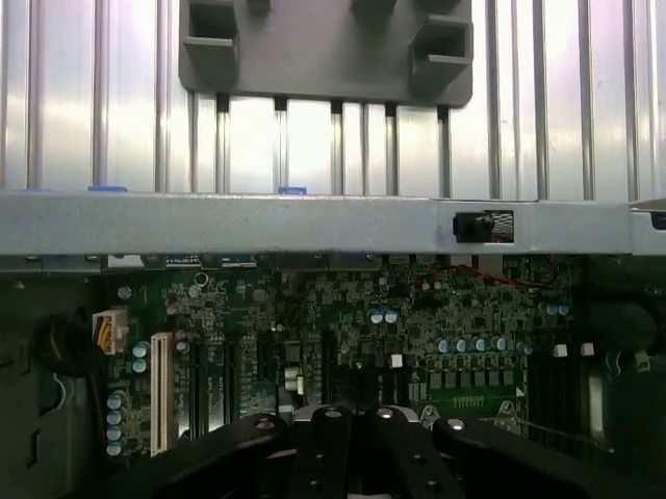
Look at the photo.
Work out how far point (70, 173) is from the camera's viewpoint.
I'd say 263 mm.
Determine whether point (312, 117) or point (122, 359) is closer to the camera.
Point (122, 359) is closer to the camera.
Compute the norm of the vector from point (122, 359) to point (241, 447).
It's about 190 mm.
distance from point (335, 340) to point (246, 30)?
About 218 mm apart.
